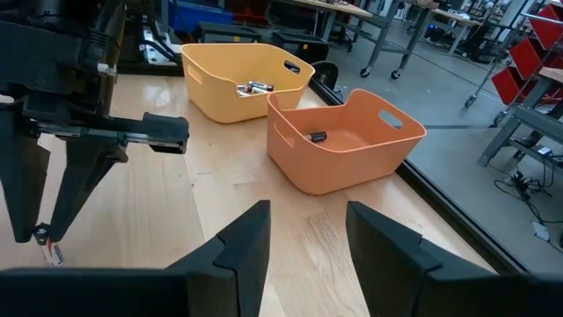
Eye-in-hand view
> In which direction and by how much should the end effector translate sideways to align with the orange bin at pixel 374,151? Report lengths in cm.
9.3 cm to the right.
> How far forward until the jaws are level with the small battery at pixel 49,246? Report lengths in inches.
About 2.9 in.
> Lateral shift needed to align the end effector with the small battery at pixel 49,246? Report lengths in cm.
18.1 cm to the left.
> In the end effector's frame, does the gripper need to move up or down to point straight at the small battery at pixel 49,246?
Down.
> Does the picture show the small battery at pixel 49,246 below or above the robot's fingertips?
Below.
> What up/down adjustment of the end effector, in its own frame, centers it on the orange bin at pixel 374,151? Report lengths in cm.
5.0 cm down.
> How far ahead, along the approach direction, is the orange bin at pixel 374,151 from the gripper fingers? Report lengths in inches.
About 8.5 in.
